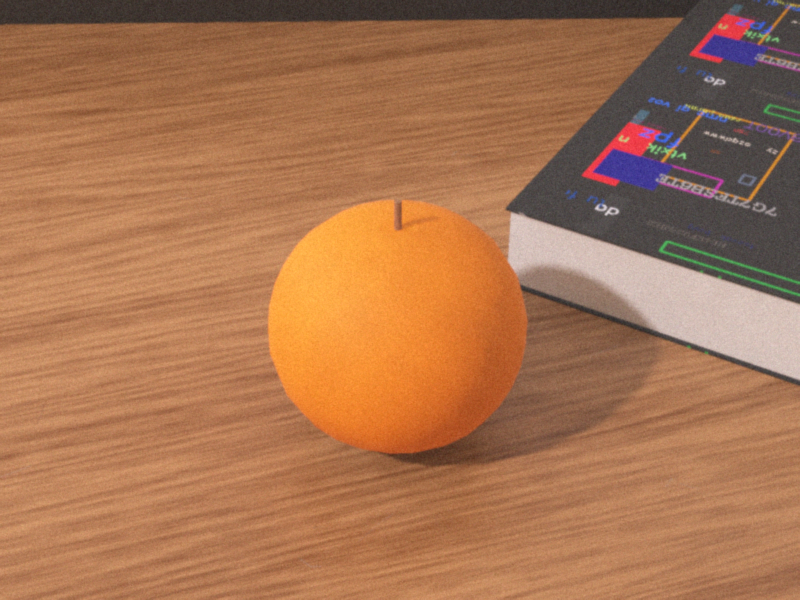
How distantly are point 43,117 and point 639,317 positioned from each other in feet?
0.949

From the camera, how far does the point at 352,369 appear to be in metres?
0.417

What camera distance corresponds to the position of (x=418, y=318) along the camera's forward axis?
41.4cm

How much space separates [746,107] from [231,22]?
270 mm

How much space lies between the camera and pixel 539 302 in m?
0.527

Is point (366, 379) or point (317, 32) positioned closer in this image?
point (366, 379)

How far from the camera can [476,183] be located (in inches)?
23.28

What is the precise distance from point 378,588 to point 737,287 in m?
0.166

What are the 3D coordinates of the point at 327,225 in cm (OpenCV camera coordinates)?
(-2.3, -2.3, 44.3)

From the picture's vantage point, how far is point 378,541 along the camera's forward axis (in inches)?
17.01

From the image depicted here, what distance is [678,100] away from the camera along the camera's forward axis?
0.578m

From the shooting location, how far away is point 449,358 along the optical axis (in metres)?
0.417

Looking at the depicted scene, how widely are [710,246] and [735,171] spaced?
0.052 meters

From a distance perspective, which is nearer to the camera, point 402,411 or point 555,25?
point 402,411

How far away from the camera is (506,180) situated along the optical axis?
59.3 centimetres

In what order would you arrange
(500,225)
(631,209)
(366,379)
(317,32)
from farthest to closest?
(317,32) > (500,225) > (631,209) > (366,379)

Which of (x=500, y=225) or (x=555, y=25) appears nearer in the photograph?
(x=500, y=225)

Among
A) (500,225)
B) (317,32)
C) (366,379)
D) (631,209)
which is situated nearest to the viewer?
(366,379)

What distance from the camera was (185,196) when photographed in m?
0.583

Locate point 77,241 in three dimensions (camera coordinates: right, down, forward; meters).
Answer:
(-0.128, -0.023, 0.557)

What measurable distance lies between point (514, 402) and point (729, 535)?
0.087m

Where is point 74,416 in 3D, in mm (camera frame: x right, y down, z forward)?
(-110, 39, 476)

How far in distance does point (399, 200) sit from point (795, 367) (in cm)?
16.1
